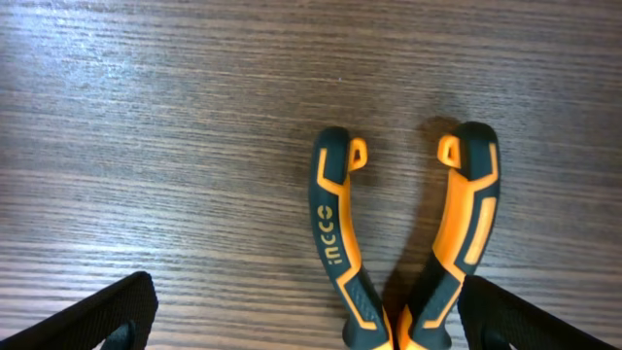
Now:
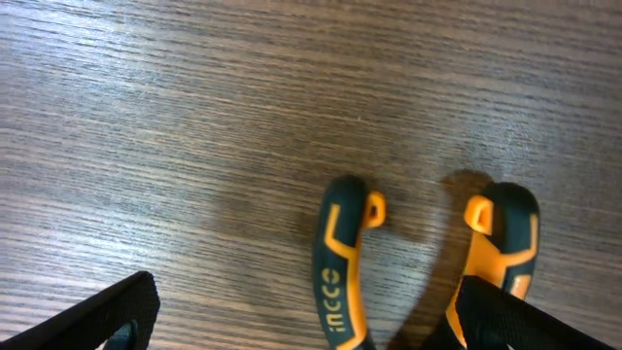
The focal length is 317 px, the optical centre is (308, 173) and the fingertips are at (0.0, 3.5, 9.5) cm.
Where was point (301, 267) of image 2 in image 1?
[302, 218]
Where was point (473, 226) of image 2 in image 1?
[444, 161]
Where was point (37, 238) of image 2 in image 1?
[72, 210]
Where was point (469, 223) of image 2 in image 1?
[441, 159]
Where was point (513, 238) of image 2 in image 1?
[477, 166]
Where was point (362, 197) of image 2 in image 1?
[347, 142]
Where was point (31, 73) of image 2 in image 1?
[59, 64]
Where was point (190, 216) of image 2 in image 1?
[202, 178]
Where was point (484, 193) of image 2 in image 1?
[451, 132]
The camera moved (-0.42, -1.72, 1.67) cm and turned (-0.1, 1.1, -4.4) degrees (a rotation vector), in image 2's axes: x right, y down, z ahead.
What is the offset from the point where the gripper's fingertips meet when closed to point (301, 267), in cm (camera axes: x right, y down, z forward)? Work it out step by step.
Match in image 1: (302, 218)
Lens distortion: small
Corrected for the turn = (302, 218) rotated by (0.1, -1.1, 4.4) degrees = (293, 217)
Shift in y = 217 - 267 = -50 px
Pixels from centre = 217 - 173 = 44 px
Depth = (focal length * move down - pixels from centre * move ahead) / shift = (317 * (-1.72) - 44 * 1.67) / (-50) = (-545.24 - 73.48) / (-50) = -618.72 / (-50) = 12.4 cm
Right of the camera = (x - centre x) * depth / focal length = (301 - 308) * 12.4 / 317 = -0.3 cm
Down from the camera = (y - centre y) * depth / focal length = (267 - 173) * 12.4 / 317 = 3.7 cm
Offset = (right, down, depth) - fingertips = (-0.3, 3.7, 12.4) - (0.0, 3.5, 9.5) = (-0.3, 0.2, 2.9) cm
Would the fingertips close on that exact spot? no
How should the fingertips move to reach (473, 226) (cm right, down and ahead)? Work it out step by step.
Match in image 1: (444, 161)
Lens distortion: small
Corrected for the turn = (444, 161) rotated by (0.1, -1.1, 4.4) degrees = (437, 171)
Shift in y = 171 - 226 = -55 px
Pixels from centre = 171 - 173 = -2 px
Depth = (focal length * move down - pixels from centre * move ahead) / shift = (317 * (-1.72) - (-2) * 1.67) / (-55) = (-545.24 - (-3.34)) / (-55) = -541.9 / (-55) = 9.9 cm
Right of the camera = (x - centre x) * depth / focal length = (473 - 308) * 9.9 / 317 = 5.2 cm
Down from the camera = (y - centre y) * depth / focal length = (226 - 173) * 9.9 / 317 = 1.7 cm
Offset = (right, down, depth) - fingertips = (5.2, 1.7, 9.9) - (0.0, 3.5, 9.5) = (5.2, -1.8, 0.4) cm
Would the fingertips close on that exact spot? no
